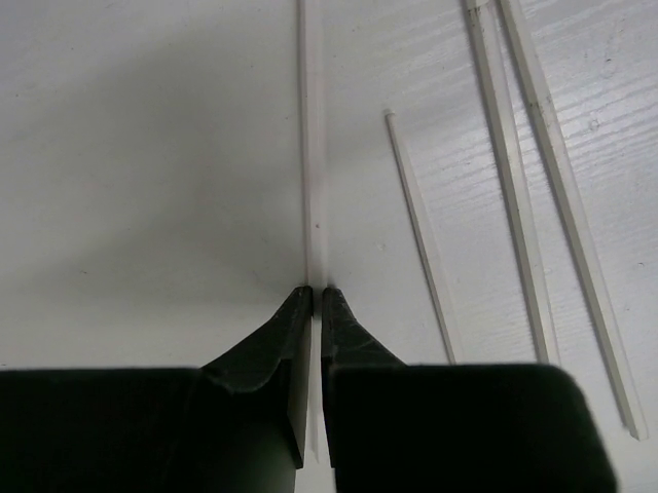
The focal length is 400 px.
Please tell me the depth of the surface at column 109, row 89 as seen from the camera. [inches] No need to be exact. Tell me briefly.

About 4 inches from the camera.

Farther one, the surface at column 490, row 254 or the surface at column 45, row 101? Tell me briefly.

The surface at column 490, row 254 is further away.

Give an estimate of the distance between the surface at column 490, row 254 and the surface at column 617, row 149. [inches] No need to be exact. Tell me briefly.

Looks like 2 inches.

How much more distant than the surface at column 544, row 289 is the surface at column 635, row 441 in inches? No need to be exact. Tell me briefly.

About 2 inches further away.

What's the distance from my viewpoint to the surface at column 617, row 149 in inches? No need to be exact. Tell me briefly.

The depth is 5 inches.

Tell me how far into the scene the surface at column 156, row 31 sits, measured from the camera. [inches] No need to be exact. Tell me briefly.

The depth is 4 inches.

